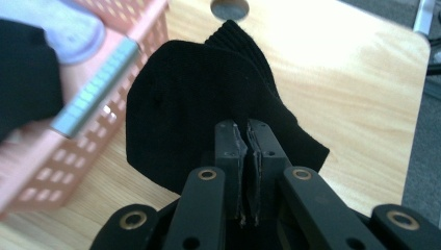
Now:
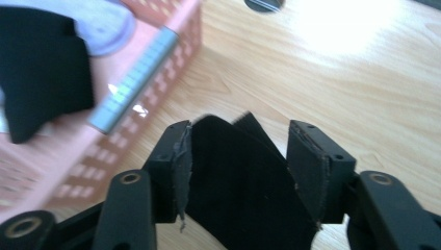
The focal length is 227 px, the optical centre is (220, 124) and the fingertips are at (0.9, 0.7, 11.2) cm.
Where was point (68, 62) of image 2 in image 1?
[36, 70]
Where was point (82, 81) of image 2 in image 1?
[51, 89]
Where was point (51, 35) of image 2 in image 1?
[18, 45]
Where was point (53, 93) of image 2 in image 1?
[20, 100]
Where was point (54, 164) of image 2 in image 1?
[18, 167]
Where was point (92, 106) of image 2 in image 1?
[57, 113]
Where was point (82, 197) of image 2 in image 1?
[50, 201]
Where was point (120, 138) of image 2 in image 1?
[87, 142]
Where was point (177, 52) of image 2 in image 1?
[143, 60]
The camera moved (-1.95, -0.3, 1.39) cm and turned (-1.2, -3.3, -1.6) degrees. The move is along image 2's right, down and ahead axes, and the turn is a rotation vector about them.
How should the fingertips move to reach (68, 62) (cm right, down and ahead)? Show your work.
Match in image 1: (36, 70)
Lens distortion: small
Corrected for the turn = (36, 70) rotated by (1.2, 3.3, 1.6) degrees = (57, 63)
Shift in x = 57 - 68 = -11 px
Pixels from centre = 57 - 220 = -163 px
Depth = (focal length * move right - pixels from centre * move ahead) / shift = (227 * (-1.95) - (-163) * 1.39) / (-11) = (-442.65 - (-226.57)) / (-11) = -216.08 / (-11) = 19.6 cm
Right of the camera = (x - centre x) * depth / focal length = (68 - 220) * 19.6 / 227 = -13.1 cm
Down from the camera = (y - centre y) * depth / focal length = (62 - 124) * 19.6 / 227 = -5.4 cm
Offset = (right, down, depth) - fingertips = (-13.1, -5.4, 19.6) - (0.9, 0.7, 11.2) = (-14.0, -6.1, 8.4) cm
Between the fingers? no
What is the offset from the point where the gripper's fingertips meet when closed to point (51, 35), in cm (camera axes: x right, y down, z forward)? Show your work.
Match in image 1: (18, 45)
Lens distortion: small, but the shift is too small to rely on once the turn is undone
Estimated depth ≈ 21.2 cm
Right of the camera = (x - centre x) * depth / focal length = (51 - 220) * 21.2 / 227 = -15.8 cm
Down from the camera = (y - centre y) * depth / focal length = (35 - 124) * 21.2 / 227 = -8.3 cm
Offset = (right, down, depth) - fingertips = (-15.8, -8.3, 21.2) - (0.9, 0.7, 11.2) = (-16.7, -9.0, 10.0) cm
Between the fingers? no
